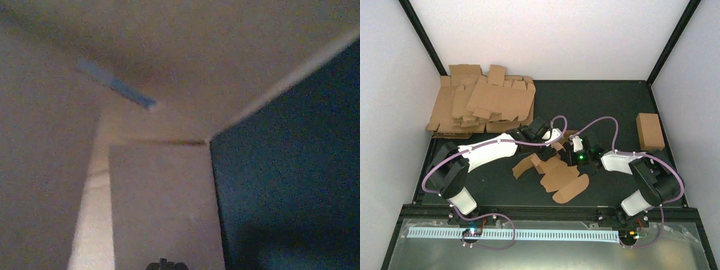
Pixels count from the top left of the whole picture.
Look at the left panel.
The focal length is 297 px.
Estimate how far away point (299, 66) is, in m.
0.098
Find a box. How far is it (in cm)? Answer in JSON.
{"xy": [162, 212], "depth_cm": 11.1}
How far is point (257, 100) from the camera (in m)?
0.106
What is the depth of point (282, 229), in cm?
9.8
